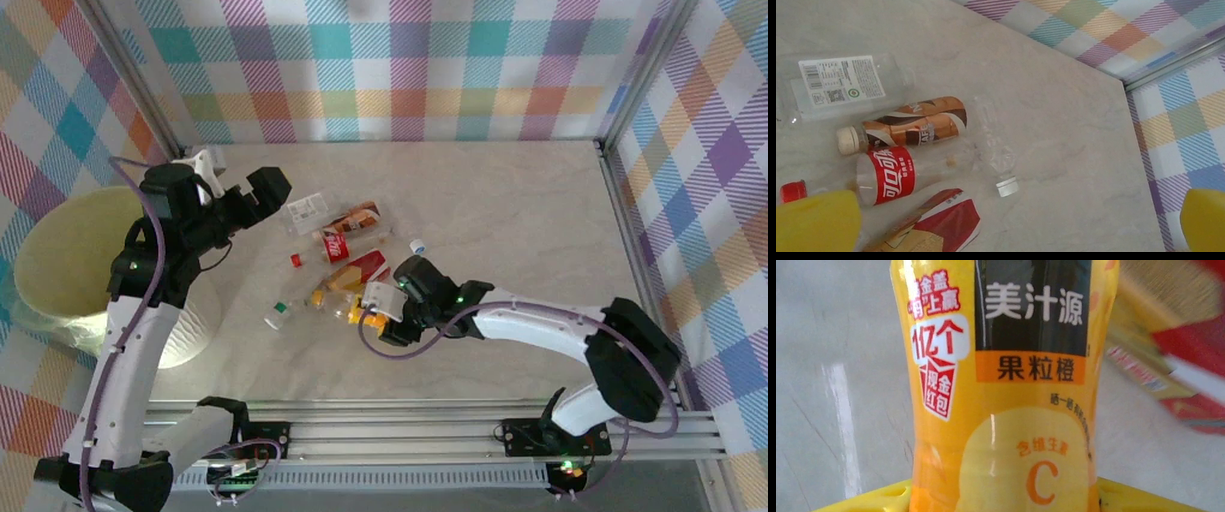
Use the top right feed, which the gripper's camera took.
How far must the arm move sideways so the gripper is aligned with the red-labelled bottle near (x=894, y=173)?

13.9 cm to the left

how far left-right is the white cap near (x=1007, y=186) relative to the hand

1.4 cm to the left

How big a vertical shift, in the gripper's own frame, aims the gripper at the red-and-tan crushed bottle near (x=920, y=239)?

23.2 cm down

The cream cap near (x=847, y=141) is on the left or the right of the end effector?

left

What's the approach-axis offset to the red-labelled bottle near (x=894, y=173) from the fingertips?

21.5 cm

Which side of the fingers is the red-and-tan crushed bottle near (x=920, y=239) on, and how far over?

10.6 cm to the left

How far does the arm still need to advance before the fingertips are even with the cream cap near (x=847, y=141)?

24.2 cm

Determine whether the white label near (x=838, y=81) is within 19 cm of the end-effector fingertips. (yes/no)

no

